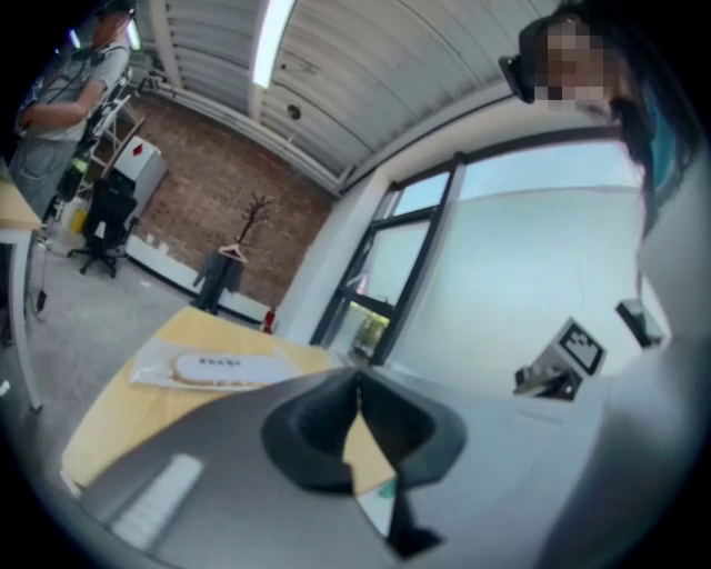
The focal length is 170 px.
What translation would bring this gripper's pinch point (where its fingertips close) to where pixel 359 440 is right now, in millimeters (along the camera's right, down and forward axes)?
(-2, 289, 178)

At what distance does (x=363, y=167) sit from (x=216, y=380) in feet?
8.620

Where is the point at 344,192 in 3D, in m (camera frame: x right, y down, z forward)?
(-0.209, -1.627, 2.722)

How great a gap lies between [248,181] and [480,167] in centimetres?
297.1

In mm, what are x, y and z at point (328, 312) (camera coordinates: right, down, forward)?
(-306, 300, 1760)

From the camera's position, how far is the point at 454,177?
1.096 m

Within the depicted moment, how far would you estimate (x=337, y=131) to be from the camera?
1.805 meters

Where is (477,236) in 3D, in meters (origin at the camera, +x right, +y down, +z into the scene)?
(0.757, -0.308, 0.899)

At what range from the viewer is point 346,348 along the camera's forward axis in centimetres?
168.3

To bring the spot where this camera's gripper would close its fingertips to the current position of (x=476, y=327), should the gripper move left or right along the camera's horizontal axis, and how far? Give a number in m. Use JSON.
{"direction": "right", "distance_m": 0.591}

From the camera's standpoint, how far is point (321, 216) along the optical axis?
2.744 metres

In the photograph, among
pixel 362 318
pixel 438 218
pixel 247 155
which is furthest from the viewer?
pixel 247 155

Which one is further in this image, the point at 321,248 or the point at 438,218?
the point at 321,248

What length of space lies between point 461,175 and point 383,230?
953mm

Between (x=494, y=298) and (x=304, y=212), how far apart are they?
9.072 ft

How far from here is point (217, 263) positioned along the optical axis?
1.818 metres

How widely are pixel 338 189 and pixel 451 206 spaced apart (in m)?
2.037

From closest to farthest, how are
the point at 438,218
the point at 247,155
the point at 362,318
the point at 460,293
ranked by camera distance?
the point at 460,293
the point at 438,218
the point at 362,318
the point at 247,155

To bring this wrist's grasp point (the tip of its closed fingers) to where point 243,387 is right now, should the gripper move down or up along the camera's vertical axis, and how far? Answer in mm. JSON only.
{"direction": "down", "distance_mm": 163}

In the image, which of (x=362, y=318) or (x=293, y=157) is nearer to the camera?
(x=362, y=318)

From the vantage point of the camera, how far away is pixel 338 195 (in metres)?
2.762

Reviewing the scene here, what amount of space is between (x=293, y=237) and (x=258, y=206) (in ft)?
2.392

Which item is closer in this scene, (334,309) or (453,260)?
(453,260)

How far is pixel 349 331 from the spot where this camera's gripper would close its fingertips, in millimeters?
1669

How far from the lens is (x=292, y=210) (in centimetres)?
249.2

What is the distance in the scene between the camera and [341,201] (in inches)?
99.97

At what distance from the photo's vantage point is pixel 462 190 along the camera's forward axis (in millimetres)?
1124
